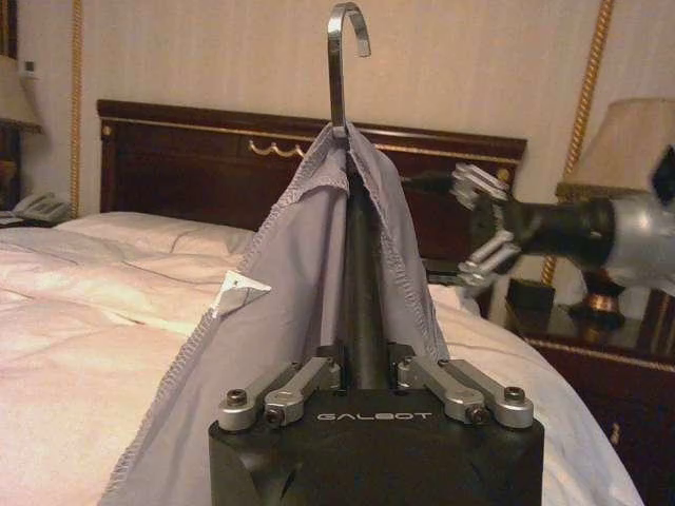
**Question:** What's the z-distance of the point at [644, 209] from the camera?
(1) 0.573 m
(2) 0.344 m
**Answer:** (2)

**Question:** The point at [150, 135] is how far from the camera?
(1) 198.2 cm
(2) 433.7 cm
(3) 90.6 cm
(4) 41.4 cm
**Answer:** (1)

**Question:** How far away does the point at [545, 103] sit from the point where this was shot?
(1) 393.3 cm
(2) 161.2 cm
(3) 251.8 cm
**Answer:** (2)

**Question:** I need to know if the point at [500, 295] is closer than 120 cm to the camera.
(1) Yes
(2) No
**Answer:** (2)

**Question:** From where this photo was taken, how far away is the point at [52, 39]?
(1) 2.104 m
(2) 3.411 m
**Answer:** (1)

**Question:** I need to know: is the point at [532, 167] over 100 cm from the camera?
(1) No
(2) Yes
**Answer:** (2)

